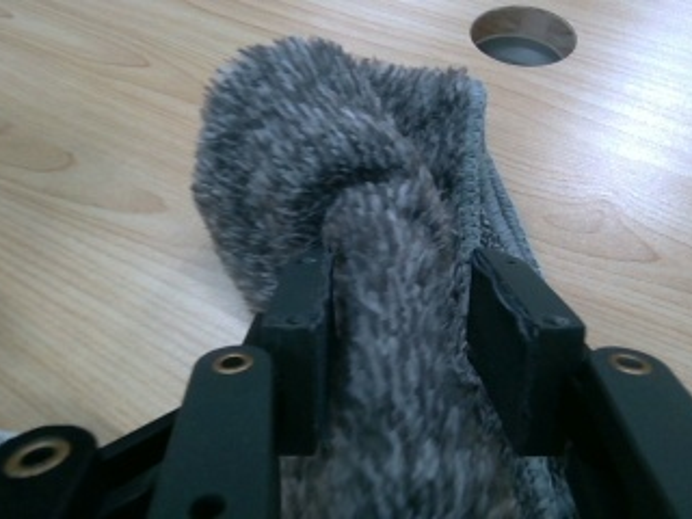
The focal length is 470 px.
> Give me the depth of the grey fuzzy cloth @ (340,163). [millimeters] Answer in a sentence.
The camera is separated from the grey fuzzy cloth @ (340,163) by 92 mm.
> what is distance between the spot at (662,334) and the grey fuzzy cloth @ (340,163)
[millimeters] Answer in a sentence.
Going straight from the spot at (662,334) to the grey fuzzy cloth @ (340,163) covers 116 mm.
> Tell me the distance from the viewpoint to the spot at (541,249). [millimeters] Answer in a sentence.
The spot at (541,249) appears at a camera distance of 157 mm.
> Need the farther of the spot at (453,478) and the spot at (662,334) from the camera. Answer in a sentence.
Between the spot at (453,478) and the spot at (662,334), the object deeper in the scene is the spot at (662,334).
